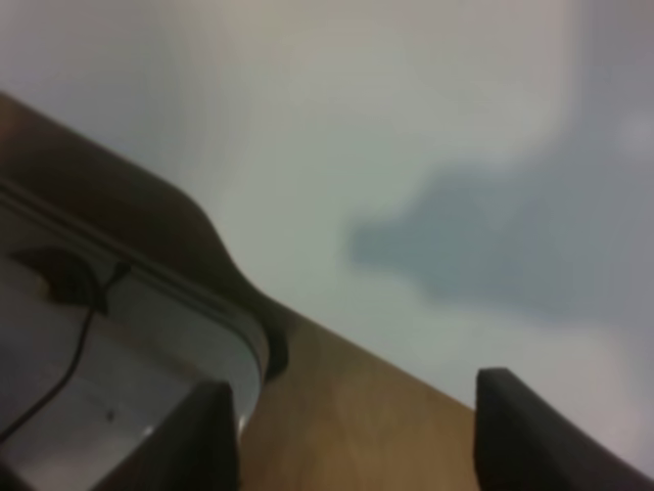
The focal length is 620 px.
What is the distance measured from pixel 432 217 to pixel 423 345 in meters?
0.063

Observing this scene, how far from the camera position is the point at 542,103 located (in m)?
0.293

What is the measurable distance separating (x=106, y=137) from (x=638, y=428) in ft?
0.966

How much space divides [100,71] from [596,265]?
25.4cm

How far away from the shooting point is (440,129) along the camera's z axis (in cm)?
29.7

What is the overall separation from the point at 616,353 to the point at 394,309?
0.356ft

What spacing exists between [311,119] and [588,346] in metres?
0.173

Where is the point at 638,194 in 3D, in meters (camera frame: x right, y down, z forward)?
(0.145, -0.024, 0.295)

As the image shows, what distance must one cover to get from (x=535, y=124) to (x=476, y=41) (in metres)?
0.047

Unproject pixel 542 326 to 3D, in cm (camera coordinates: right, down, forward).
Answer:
(10.3, 3.9, 30.4)

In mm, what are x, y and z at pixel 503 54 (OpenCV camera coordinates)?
(81, -89, 291)

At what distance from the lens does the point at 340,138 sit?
0.299 m

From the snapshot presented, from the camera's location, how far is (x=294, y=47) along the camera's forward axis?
29.5 centimetres

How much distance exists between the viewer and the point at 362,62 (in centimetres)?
29.5

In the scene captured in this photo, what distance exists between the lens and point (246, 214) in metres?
0.304

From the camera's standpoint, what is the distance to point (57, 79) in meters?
0.302

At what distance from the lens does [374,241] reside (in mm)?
304

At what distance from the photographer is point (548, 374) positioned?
30.7cm
